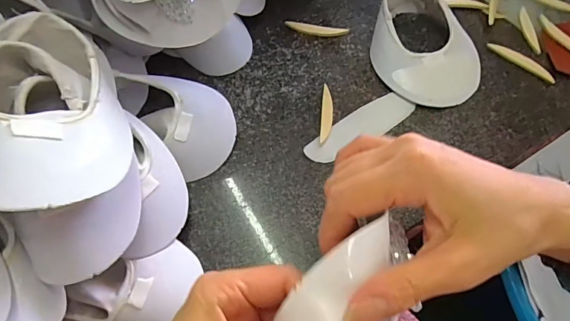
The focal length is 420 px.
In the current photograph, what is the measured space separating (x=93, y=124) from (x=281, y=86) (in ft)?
0.734

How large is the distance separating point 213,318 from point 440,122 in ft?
1.048

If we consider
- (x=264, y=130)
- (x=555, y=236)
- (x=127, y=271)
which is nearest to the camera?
(x=555, y=236)

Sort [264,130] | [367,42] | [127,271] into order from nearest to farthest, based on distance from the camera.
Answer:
[127,271]
[264,130]
[367,42]

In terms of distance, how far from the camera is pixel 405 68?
0.437m

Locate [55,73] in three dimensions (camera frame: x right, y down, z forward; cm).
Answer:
(-15.1, -5.7, 27.0)

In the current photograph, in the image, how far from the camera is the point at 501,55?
463 mm

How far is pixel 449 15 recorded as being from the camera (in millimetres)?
448

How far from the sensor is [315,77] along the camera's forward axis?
45.6 centimetres

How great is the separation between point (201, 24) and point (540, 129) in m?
0.347

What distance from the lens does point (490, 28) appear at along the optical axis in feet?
1.580

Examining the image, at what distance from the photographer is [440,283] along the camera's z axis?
190mm

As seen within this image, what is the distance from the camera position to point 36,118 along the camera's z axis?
9.97 inches

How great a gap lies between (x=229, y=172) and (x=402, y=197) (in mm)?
233

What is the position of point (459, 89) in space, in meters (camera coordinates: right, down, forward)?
(0.184, -0.075, 0.438)

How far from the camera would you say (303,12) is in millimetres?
502

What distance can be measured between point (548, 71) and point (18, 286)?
524 mm

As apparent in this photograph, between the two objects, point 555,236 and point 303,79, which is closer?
point 555,236

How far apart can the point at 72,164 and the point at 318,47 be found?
0.313m

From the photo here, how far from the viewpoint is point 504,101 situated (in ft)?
1.436

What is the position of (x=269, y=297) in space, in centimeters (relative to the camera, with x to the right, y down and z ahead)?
(-0.8, 6.8, 21.0)

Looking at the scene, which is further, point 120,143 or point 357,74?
point 357,74

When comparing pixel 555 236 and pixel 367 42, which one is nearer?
pixel 555 236
